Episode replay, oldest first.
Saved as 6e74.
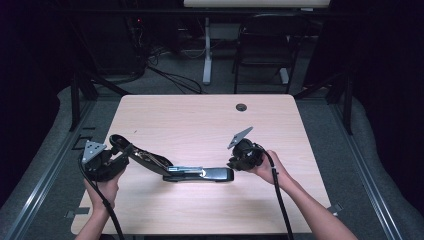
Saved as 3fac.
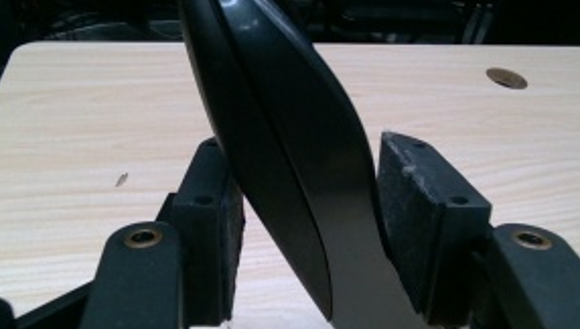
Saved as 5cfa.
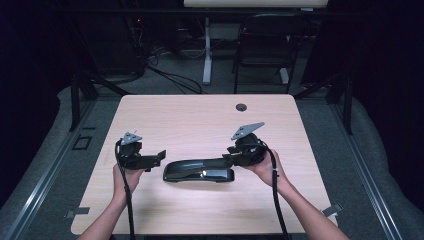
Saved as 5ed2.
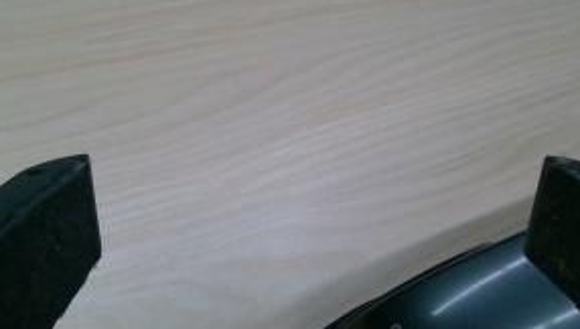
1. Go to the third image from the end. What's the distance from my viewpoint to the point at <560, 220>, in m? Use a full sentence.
The camera sees the point at <560, 220> at a depth of 0.361m.
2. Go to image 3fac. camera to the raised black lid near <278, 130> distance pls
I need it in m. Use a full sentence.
The camera sees the raised black lid near <278, 130> at a depth of 0.076m.
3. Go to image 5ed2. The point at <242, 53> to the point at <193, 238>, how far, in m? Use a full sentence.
Taking depth into account, the point at <242, 53> and the point at <193, 238> are 0.133m apart.
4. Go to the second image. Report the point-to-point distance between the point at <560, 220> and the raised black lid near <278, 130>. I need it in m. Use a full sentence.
The direct distance between the point at <560, 220> and the raised black lid near <278, 130> works out to 0.365m.
